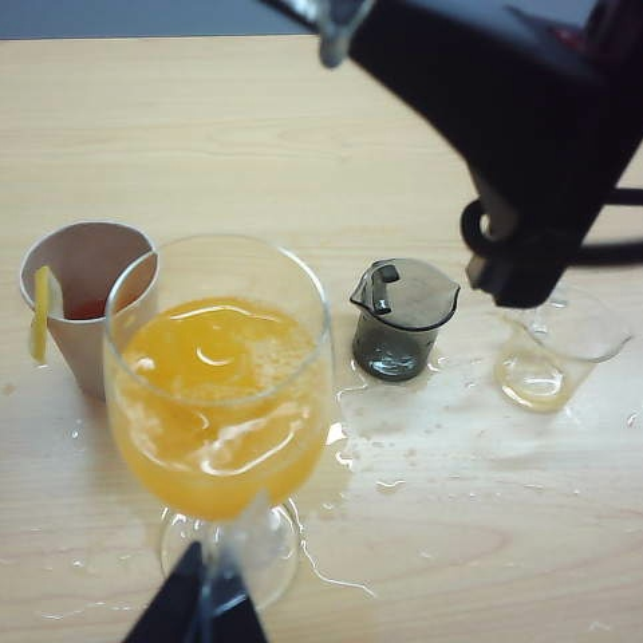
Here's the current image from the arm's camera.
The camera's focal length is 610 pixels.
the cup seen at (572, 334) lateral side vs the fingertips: right
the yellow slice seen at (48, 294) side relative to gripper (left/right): left
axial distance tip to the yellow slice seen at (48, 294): 21 cm
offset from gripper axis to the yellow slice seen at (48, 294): left 10 cm, then down 5 cm
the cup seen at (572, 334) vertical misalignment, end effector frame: down 13 cm
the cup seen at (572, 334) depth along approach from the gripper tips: 31 cm
